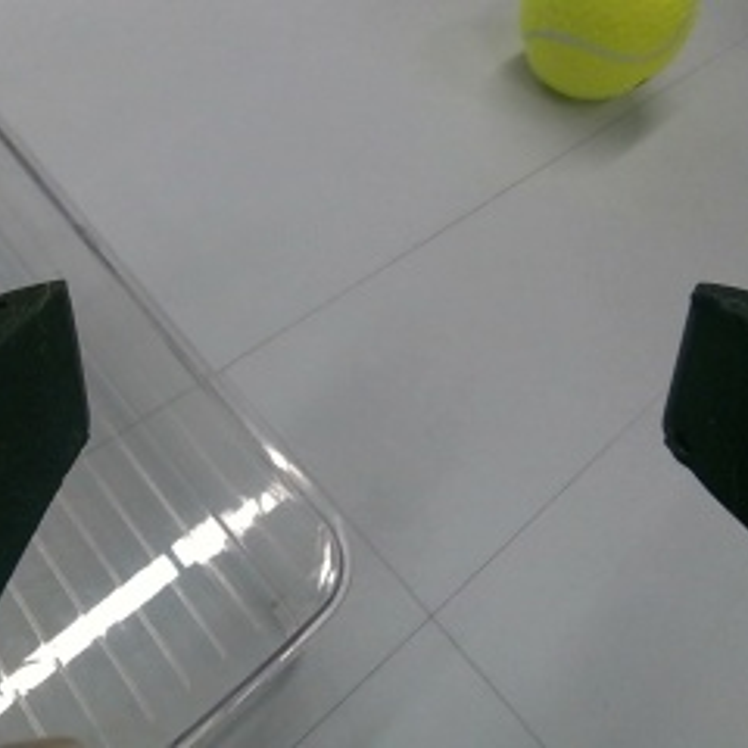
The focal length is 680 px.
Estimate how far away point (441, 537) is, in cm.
18.3
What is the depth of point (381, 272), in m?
0.228
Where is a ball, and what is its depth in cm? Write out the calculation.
Pixel: (612, 42)
Edge pixels: (525, 49), (677, 49)
Apparent size = 677 - 525 = 152 px
Real size ≈ 5.7 cm
Distance = focal length * real size / apparent size = 680 * 5.7 / 152 = 25.5 cm
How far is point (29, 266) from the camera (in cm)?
21.2
